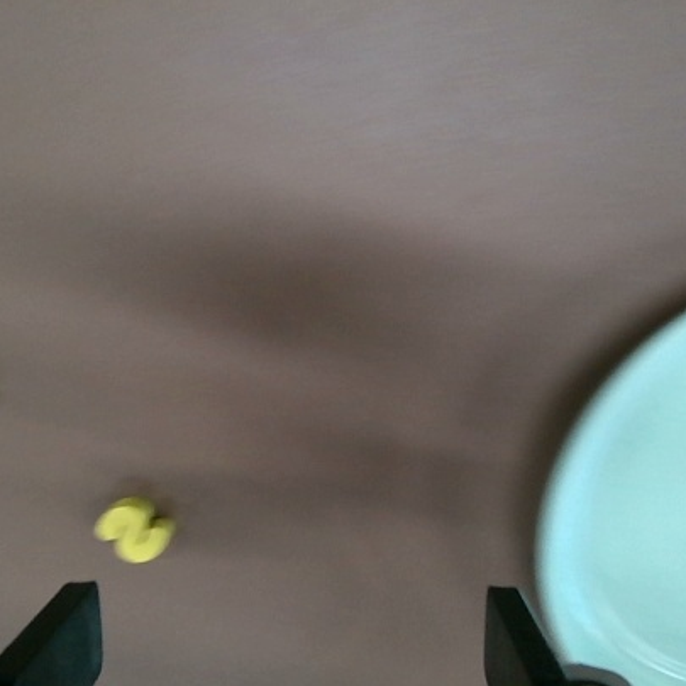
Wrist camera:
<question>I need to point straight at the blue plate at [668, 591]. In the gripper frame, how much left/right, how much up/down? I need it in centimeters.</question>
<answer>14 centimeters right; 4 centimeters down.</answer>
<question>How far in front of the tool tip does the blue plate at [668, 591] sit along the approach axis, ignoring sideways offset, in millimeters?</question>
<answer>~81 millimeters.</answer>
